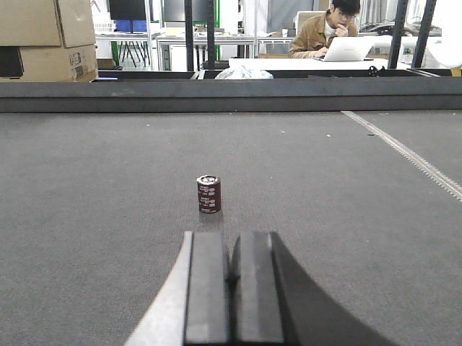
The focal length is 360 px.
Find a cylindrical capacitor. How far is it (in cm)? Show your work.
Pixel: (209, 191)
Edges: (208, 175), (208, 213)
Apparent size = 213 - 175 = 38 px
True size: about 4.9 cm
Distance = focal length * true size / apparent size = 360 * 4.9 / 38 = 46.4 cm
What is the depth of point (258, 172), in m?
0.559
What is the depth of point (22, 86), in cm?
87.0
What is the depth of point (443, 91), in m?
0.910
